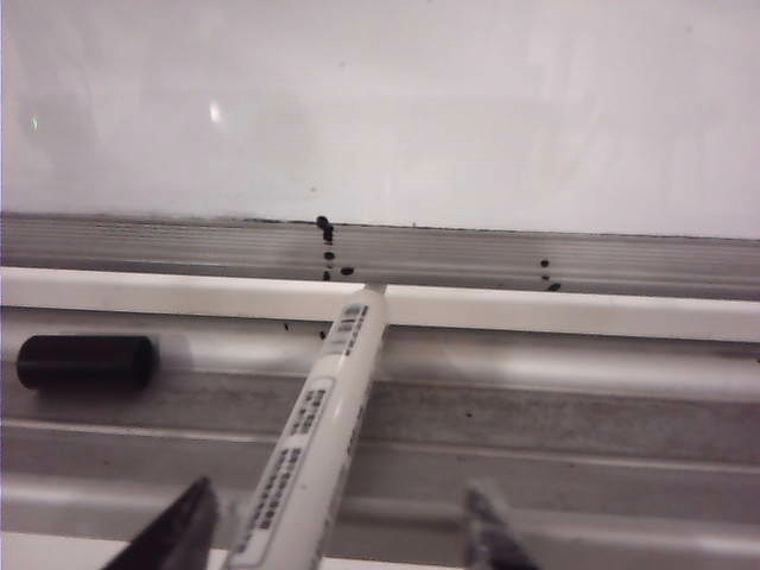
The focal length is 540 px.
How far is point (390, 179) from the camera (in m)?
0.145
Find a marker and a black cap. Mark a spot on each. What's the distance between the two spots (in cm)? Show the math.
Marker: at (317, 439), depth ≈ 10.2 cm
Black cap: at (87, 361), depth ≈ 14.7 cm
Offset in the image plane ≈ 6.9 cm
Depth offset = 14.7 − 10.2 = 4.5 cm
Total distance = √(offset in the image plane² + depth offset²) = √(6.9² + 4.5²) = 8.2 cm
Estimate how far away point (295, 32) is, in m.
0.126
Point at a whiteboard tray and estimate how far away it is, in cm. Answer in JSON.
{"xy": [570, 404], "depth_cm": 14.6}
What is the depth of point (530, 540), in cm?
11.1
